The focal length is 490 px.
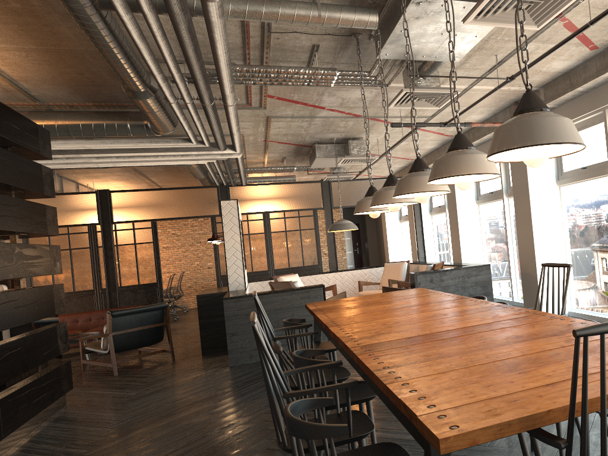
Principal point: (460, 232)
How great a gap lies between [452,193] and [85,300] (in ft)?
24.5

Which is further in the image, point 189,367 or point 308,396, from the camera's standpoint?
point 189,367

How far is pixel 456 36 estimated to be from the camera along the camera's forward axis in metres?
3.92

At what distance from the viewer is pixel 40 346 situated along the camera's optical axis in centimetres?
434

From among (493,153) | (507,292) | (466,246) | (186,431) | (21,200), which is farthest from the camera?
(466,246)

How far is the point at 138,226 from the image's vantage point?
1005 centimetres

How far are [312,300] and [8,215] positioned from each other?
3.04 m

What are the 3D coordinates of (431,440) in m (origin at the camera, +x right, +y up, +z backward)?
(-0.07, -0.54, -1.29)

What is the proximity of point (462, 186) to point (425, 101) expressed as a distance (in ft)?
9.94

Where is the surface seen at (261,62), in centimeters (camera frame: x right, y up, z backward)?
(-189, 161, -467)

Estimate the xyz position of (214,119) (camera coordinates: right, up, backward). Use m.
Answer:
(-2.50, 1.15, -5.01)

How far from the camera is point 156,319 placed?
654cm

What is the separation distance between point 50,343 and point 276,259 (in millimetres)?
6499

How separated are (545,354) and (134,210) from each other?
965 cm

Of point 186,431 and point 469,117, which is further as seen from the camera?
point 469,117

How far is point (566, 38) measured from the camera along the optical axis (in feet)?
13.0

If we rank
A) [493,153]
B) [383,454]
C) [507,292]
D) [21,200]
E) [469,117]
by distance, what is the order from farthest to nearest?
[507,292], [469,117], [21,200], [383,454], [493,153]

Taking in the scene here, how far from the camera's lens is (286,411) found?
1722mm

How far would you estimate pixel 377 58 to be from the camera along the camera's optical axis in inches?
166

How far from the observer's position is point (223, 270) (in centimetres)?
1061

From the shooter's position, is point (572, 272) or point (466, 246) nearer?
point (572, 272)

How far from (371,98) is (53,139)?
172 inches

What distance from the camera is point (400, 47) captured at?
158 inches
